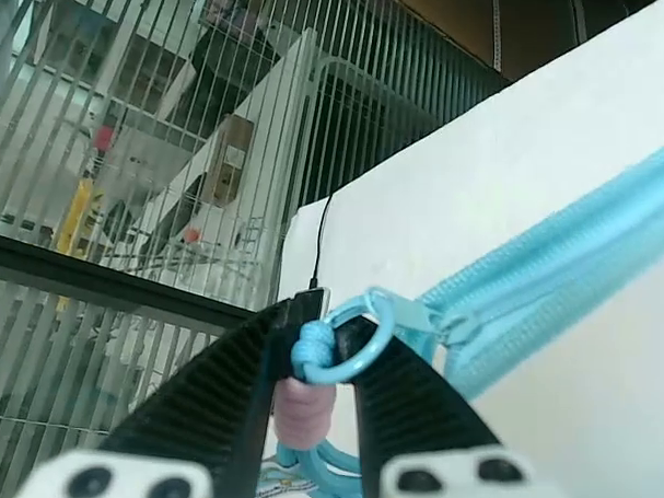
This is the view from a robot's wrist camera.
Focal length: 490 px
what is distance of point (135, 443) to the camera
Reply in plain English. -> Depth: 8.6cm.
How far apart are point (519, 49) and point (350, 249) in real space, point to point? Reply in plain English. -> Around 129.2cm.
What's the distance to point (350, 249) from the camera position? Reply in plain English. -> Close to 63.6cm.
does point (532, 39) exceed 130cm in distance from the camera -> yes
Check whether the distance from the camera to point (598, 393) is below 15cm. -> no
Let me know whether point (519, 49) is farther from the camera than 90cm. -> yes
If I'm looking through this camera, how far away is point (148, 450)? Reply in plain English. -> I'd estimate 8.5cm.
